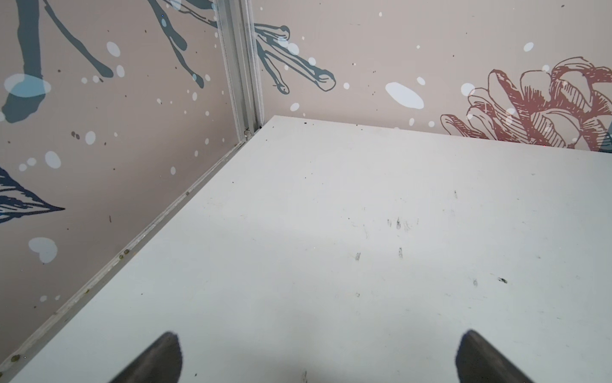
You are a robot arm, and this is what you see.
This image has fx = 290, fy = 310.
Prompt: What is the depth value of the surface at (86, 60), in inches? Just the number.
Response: 11.0

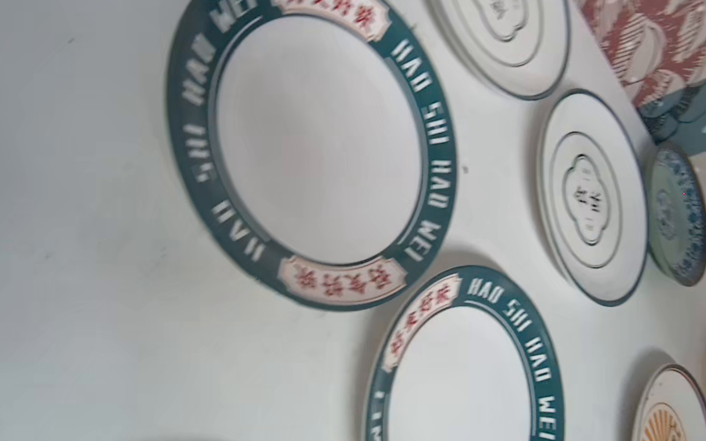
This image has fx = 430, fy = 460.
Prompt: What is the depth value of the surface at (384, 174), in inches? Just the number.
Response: 10.5

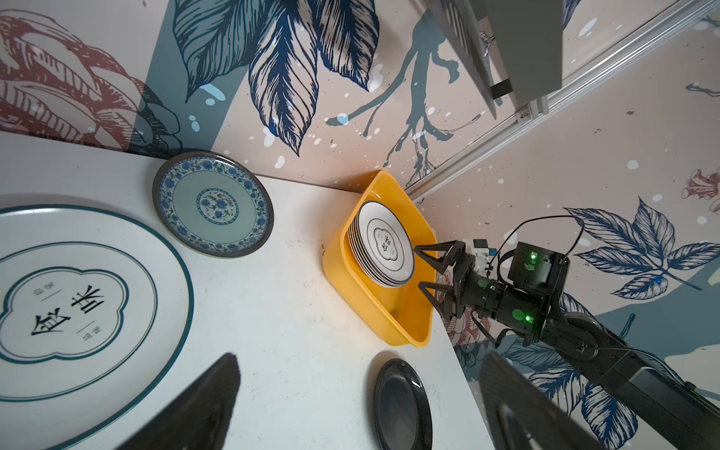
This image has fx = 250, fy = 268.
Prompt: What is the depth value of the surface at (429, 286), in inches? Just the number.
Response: 20.6

